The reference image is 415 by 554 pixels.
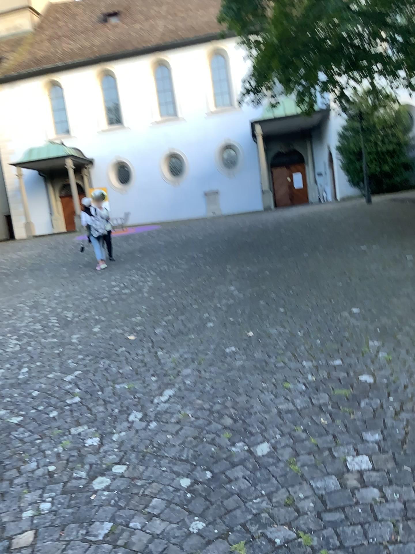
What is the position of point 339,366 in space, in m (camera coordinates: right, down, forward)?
(0.89, 0.63, 3.09)

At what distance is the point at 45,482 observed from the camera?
92.4 inches

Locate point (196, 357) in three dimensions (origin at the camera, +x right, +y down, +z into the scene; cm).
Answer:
(-8, 70, 372)

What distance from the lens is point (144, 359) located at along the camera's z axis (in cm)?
387

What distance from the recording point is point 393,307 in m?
4.10

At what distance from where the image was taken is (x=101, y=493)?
7.17 ft

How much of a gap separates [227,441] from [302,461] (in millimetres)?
442

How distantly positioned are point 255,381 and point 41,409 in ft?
4.95

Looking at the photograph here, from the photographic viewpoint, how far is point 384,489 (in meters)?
1.89

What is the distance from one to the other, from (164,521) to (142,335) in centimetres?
265

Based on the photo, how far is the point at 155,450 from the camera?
247 centimetres

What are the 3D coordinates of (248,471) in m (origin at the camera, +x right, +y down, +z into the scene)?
(0.20, 0.94, 2.16)

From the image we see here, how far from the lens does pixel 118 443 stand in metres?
2.60

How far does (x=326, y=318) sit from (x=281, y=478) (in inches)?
87.7

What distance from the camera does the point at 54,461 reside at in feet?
8.30

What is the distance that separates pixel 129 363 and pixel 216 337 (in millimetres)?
799

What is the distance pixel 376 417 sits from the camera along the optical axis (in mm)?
2406
